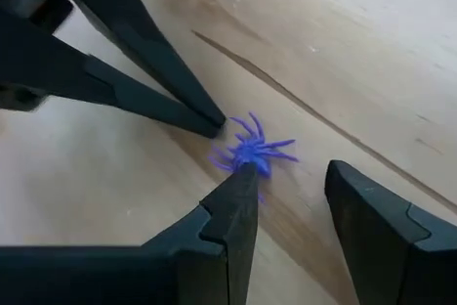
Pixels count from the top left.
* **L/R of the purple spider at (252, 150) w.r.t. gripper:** Left.
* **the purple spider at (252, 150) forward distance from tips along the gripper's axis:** 2cm.
